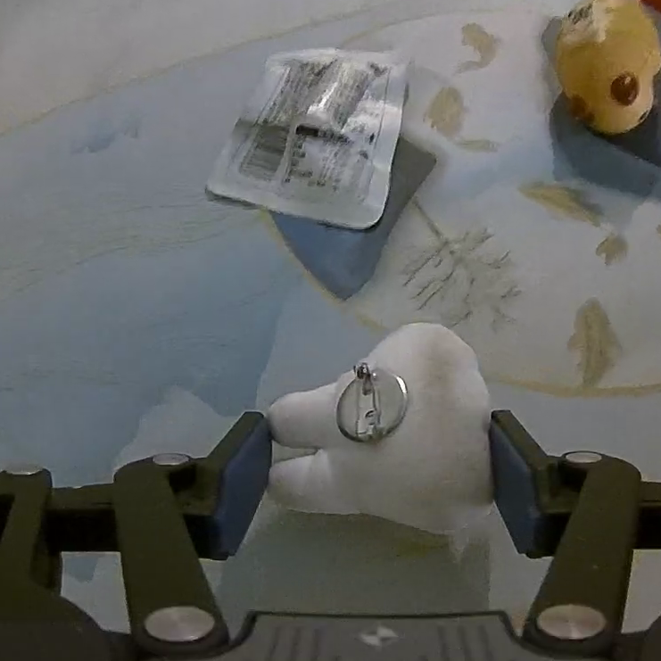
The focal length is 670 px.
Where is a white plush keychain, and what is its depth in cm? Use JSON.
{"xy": [395, 435], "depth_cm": 14.3}
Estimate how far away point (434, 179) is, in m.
0.264
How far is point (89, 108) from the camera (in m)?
0.304
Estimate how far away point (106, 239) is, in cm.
24.4
